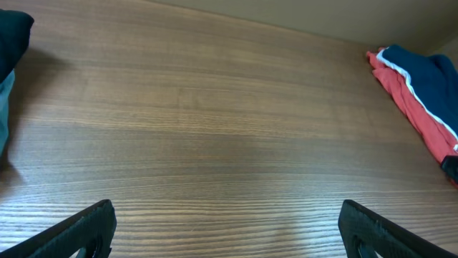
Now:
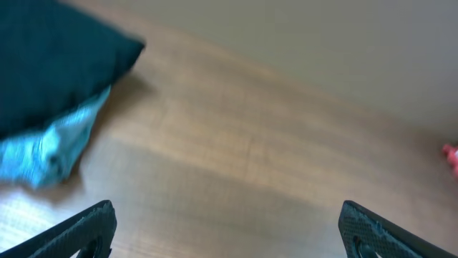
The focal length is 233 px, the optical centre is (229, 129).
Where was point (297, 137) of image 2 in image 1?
[226, 77]
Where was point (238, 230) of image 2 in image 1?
[176, 174]
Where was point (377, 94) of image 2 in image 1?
[304, 13]
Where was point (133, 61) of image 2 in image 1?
[24, 39]
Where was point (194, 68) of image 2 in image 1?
[106, 27]
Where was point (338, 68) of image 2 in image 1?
out of view
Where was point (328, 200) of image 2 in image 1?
[258, 128]
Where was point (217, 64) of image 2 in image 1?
[133, 16]
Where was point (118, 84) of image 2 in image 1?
[23, 65]
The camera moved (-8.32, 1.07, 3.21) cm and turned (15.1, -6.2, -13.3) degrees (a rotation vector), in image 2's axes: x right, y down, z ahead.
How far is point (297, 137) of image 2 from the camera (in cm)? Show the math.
Same point in image 1: (226, 77)
Lens distortion: small
With the camera's turn undone = (226, 77) rotated by (-15.1, 6.2, 13.3) degrees = (256, 142)
Shift in x = 256 - 297 = -41 px
Pixels from centre = 256 - 229 = 27 px
Depth = (focal length * move right - pixels from centre * move ahead) / shift = (233 * (-8.32) - 27 * 3.21) / (-41) = (-1938.56 - 86.67) / (-41) = -2025.23 / (-41) = 49.4 cm
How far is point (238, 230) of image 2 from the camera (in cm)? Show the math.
Same point in image 1: (176, 174)
Lens distortion: small
With the camera's turn undone = (176, 174) rotated by (-15.1, 6.2, 13.3) degrees = (182, 229)
Shift in x = 182 - 238 = -56 px
Pixels from centre = 182 - 229 = -47 px
Depth = (focal length * move right - pixels from centre * move ahead) / shift = (233 * (-8.32) - (-47) * 3.21) / (-56) = (-1938.56 - (-150.87)) / (-56) = -1787.69 / (-56) = 31.9 cm
